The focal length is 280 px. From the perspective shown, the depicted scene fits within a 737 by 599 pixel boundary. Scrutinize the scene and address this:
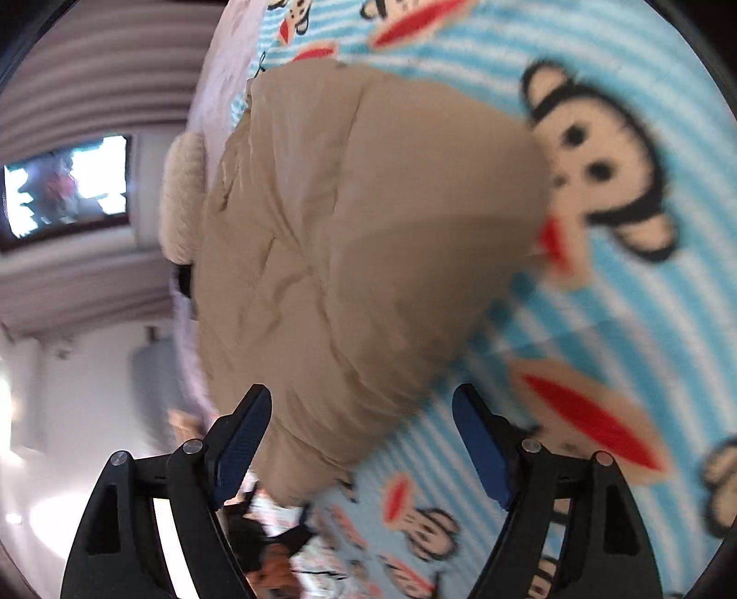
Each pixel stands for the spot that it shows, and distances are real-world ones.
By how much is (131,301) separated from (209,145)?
192.6 centimetres

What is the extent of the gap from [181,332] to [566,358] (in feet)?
5.238

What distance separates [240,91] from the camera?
12.02 inches

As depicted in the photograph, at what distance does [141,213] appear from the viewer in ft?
4.605

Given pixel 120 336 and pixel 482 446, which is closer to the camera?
pixel 482 446

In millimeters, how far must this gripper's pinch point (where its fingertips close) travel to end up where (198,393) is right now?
1335

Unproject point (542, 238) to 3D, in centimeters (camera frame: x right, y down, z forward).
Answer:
(6.5, -2.7, 8.3)

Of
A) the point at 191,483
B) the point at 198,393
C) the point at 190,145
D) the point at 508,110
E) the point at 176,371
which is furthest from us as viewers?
the point at 176,371

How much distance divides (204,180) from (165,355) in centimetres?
145.7

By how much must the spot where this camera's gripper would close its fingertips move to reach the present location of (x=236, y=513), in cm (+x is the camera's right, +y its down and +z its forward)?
(-20.1, 28.6, 20.6)

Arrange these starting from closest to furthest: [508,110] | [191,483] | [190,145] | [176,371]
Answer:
[191,483] < [508,110] < [190,145] < [176,371]

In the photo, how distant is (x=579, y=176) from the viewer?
0.213 ft

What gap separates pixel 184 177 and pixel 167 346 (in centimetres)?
146.5

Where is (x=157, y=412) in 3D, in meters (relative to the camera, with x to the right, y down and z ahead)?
(-1.170, 0.574, 1.234)

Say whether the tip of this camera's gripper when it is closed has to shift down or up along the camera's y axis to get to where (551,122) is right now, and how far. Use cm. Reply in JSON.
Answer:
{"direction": "up", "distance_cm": 10.4}

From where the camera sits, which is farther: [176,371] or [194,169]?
[176,371]

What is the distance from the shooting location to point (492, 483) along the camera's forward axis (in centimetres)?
6.9

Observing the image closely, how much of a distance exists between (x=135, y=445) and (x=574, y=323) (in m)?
1.810

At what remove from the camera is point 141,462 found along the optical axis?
61mm

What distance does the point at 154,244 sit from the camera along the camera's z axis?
5.312 feet

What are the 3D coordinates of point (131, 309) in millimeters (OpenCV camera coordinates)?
(-1859, -26, 1732)

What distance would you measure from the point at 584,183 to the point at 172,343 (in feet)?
6.667

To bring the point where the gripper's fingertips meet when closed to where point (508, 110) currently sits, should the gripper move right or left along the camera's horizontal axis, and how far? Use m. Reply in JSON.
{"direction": "right", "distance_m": 0.055}

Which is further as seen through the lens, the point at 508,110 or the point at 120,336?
the point at 120,336

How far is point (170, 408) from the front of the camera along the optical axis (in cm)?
127.2

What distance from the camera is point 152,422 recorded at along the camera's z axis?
3.886 feet

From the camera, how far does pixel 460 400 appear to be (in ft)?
0.343
